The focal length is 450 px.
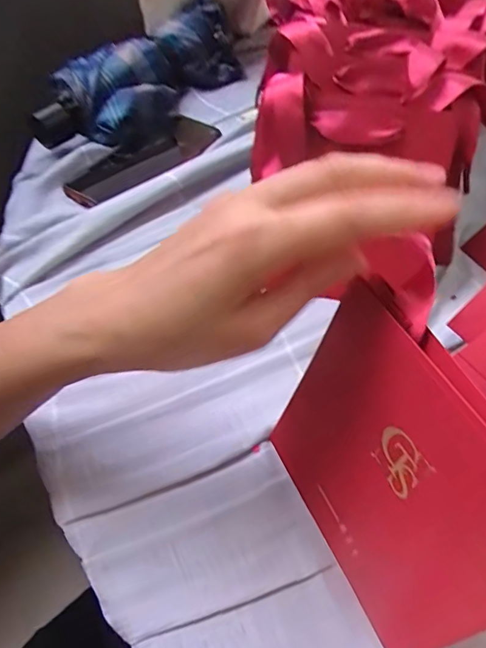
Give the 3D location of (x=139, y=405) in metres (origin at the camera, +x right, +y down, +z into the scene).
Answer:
(-0.071, 0.058, 0.316)

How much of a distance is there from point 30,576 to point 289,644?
1.092 meters

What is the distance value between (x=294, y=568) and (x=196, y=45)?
21.66 inches

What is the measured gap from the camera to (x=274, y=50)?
15.20 inches

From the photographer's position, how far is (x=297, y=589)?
237mm

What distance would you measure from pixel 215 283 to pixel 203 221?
0.079 ft

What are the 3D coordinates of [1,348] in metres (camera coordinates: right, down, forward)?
(-0.113, 0.012, 0.221)

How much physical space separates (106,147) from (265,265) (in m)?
0.417

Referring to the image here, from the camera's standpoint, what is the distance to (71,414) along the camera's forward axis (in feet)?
1.041

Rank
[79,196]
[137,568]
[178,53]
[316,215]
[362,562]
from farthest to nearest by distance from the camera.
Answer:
[178,53] > [79,196] > [137,568] > [362,562] > [316,215]

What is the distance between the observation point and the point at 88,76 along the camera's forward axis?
19.61 inches

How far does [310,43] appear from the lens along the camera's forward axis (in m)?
0.353

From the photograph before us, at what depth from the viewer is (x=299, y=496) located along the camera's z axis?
26.6 cm

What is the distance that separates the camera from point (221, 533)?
0.260 meters

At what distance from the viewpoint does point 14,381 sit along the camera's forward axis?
0.697 feet

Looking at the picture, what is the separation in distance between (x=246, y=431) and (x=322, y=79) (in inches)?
10.57

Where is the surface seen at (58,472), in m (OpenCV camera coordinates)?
(-0.117, 0.095, 0.291)

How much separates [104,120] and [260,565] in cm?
45.1

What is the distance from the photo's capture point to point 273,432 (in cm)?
28.6

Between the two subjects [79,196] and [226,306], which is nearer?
[226,306]

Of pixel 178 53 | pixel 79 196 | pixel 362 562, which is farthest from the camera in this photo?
pixel 178 53

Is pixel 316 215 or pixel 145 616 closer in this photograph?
pixel 316 215

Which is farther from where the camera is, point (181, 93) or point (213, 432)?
point (181, 93)
